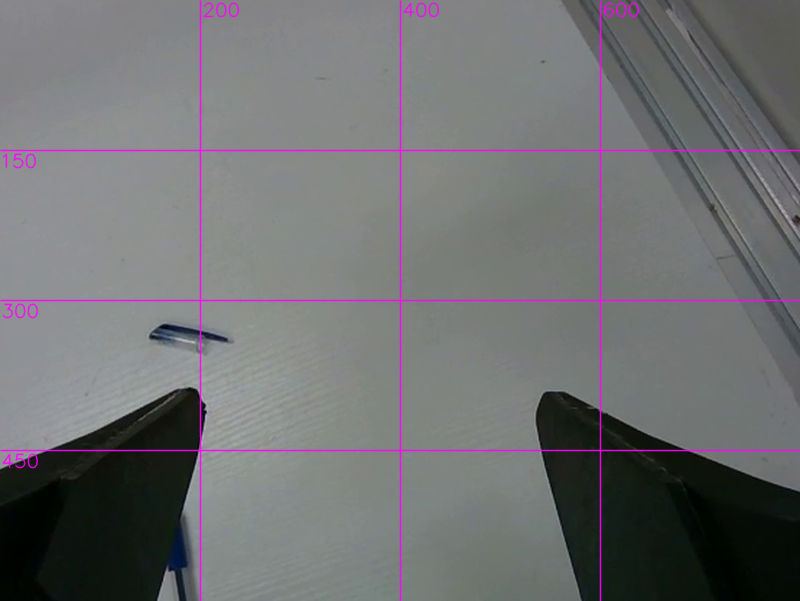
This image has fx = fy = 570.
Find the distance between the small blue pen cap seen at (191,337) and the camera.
35.5 cm

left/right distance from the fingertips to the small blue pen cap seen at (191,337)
Left by 11.0 cm

